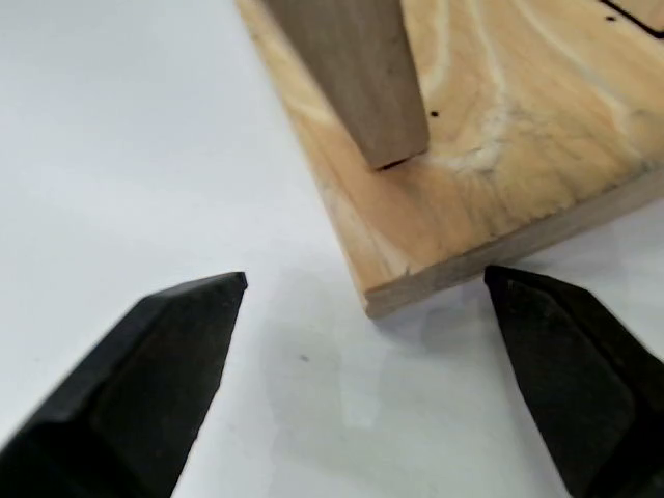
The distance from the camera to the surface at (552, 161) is 86 mm.
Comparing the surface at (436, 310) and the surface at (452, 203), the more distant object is the surface at (436, 310).
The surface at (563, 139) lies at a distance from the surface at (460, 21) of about 62 mm.
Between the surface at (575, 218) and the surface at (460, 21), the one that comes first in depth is the surface at (575, 218).
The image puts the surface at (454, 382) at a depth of 99 mm.
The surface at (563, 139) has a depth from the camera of 86 mm.
